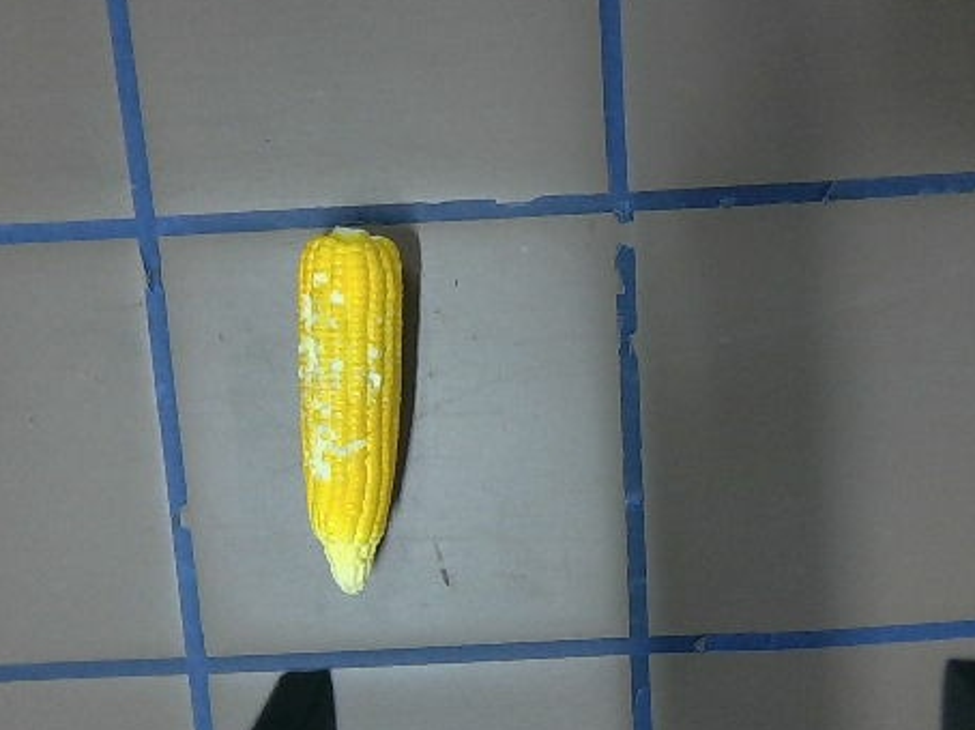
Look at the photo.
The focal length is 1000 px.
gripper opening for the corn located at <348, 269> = 0.045 m
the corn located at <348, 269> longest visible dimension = 0.181 m
